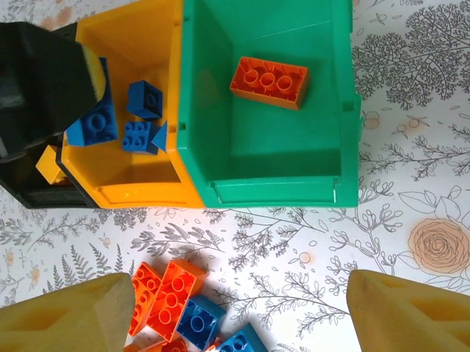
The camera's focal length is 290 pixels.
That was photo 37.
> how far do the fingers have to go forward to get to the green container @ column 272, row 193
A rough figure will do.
0.12 m
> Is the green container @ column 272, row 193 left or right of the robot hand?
Right
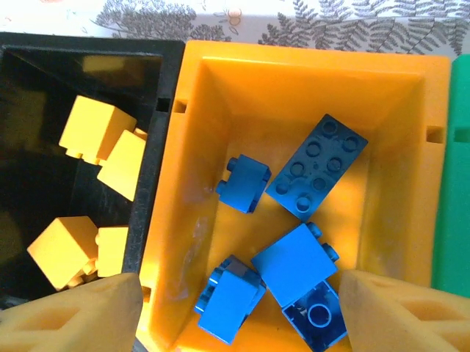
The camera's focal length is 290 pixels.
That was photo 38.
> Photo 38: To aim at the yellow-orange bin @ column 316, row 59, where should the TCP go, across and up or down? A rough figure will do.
Right 0.03 m, then up 0.06 m
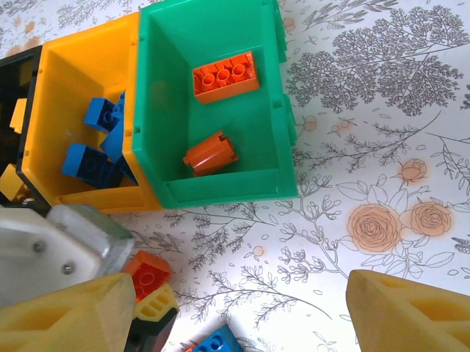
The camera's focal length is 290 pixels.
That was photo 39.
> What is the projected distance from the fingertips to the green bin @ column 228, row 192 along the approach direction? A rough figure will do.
0.14 m
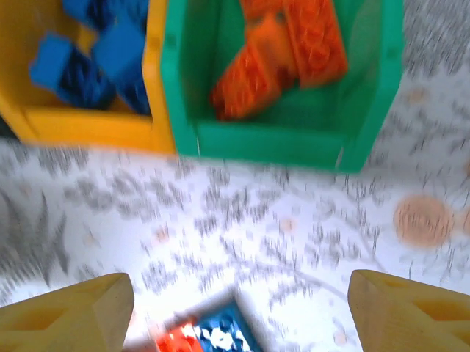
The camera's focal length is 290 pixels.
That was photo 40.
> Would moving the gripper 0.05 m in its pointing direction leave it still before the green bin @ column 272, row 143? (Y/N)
Y
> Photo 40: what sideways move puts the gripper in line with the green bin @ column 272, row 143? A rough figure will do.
Right 0.02 m
